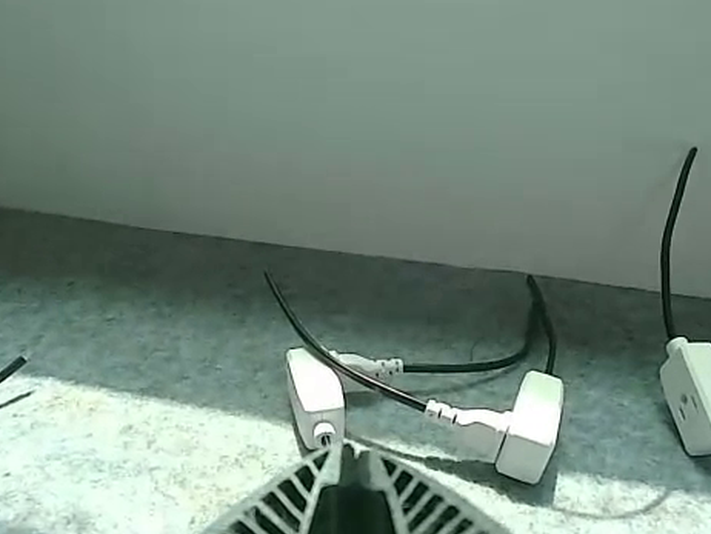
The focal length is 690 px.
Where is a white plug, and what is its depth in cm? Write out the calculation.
Location: (313, 382)
Edges: (291, 402), (342, 392)
Size in the image = √((342 - 291)² + (402 - 392)²) = 52 px
Actual size ≈ 2.4 cm
Distance = focal length · actual size / size in the image = 690 · 2.4 / 52 = 31.8 cm
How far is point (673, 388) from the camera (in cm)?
33.8
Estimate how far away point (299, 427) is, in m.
0.319
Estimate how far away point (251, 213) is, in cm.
49.5
